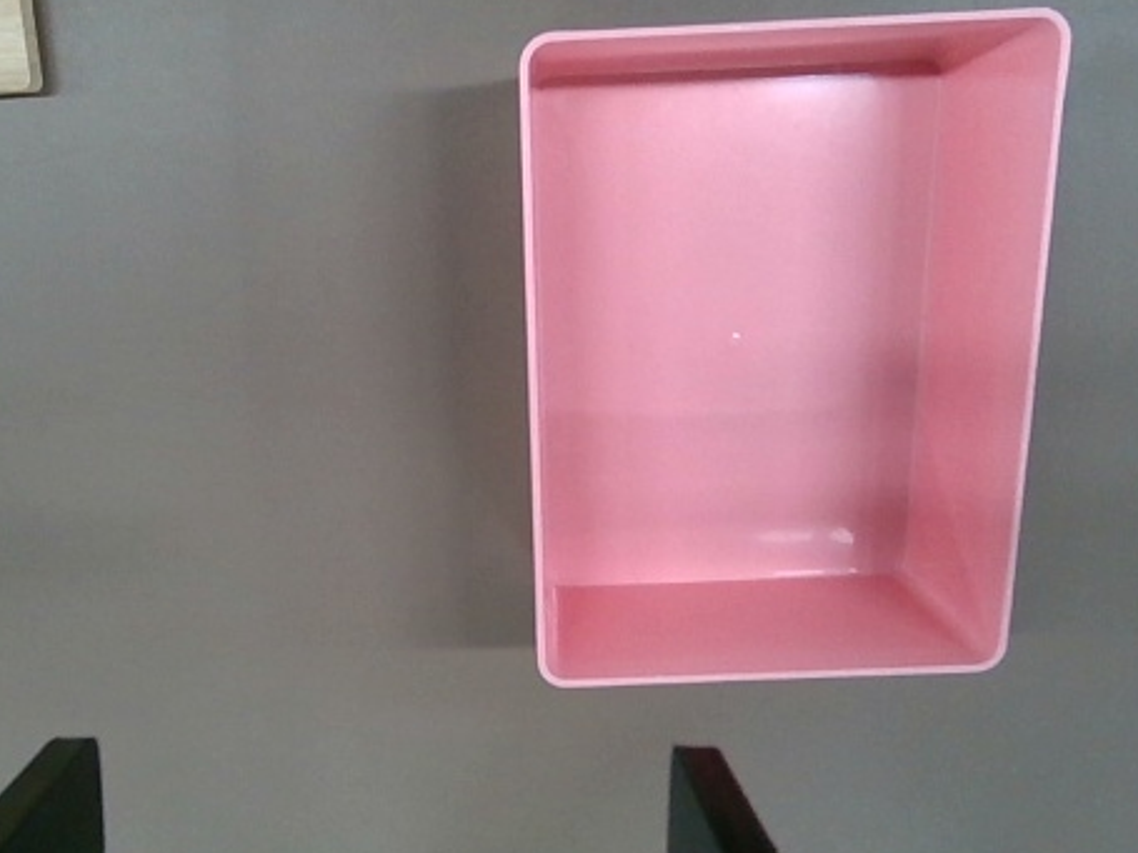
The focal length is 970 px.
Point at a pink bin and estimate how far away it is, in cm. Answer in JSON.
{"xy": [789, 218], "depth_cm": 53.8}
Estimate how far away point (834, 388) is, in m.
0.561
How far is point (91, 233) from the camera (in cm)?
54.8
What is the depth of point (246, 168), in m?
0.538
